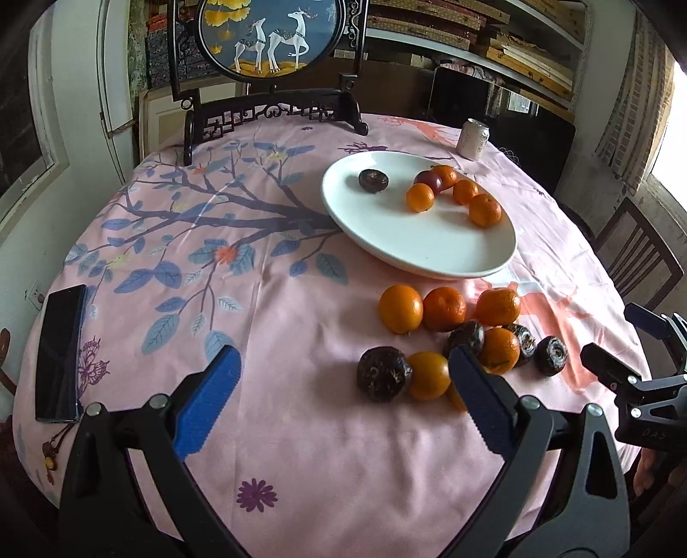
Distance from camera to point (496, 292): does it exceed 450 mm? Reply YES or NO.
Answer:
NO.
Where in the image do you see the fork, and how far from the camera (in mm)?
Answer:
Not in this picture.
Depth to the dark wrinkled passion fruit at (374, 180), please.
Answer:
331 mm.
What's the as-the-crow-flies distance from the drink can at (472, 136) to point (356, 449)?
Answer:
598 mm.
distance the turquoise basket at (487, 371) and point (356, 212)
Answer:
Not in the image.
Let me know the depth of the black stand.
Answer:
389 mm.
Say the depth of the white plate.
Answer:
277 mm.
